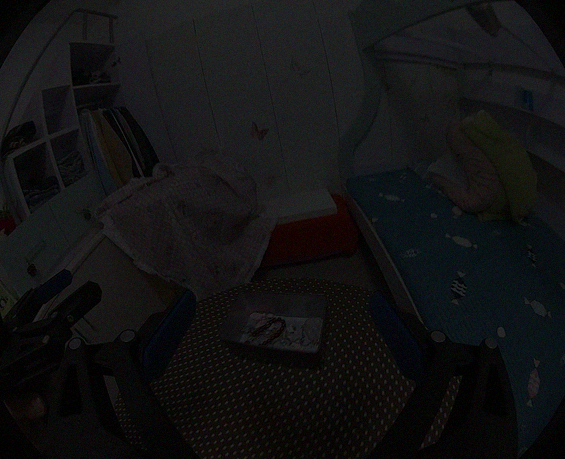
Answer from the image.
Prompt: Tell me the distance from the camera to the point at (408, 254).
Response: approximately 76.7 cm

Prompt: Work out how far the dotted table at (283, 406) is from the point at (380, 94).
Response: approximately 161.9 cm

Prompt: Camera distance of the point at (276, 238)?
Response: approximately 132.6 cm

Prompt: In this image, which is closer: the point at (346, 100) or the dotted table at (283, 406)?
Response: the dotted table at (283, 406)

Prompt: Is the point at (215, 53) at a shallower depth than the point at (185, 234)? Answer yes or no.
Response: no

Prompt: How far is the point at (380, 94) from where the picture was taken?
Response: approximately 115.3 cm

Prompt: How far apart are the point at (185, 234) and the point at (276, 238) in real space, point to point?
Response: approximately 62.2 cm

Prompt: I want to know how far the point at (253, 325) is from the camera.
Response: approximately 34.9 cm

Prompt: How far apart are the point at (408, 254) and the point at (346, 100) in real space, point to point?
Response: approximately 104.4 cm

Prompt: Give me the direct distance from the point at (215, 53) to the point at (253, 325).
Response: approximately 150.0 cm

